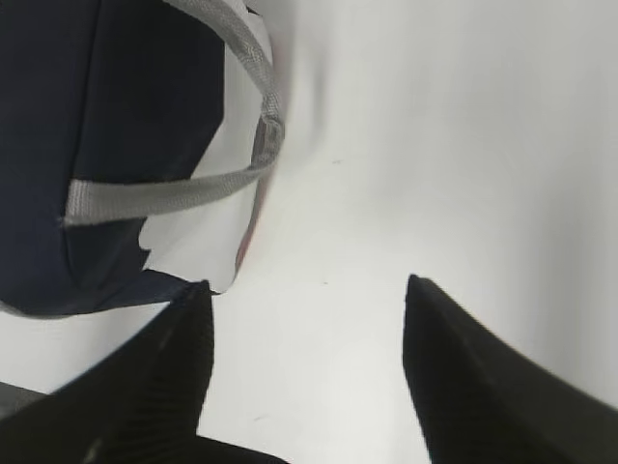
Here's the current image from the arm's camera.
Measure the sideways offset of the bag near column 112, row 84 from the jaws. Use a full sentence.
To be in line with the bag near column 112, row 84, the fingertips should slide 79mm left.
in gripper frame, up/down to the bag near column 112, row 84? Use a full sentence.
In the wrist view, the vertical jog that puts the tool tip in line with the bag near column 112, row 84 is 40mm up.
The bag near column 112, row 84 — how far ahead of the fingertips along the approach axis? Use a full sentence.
To be level with the bag near column 112, row 84, the gripper must still advance 105mm.
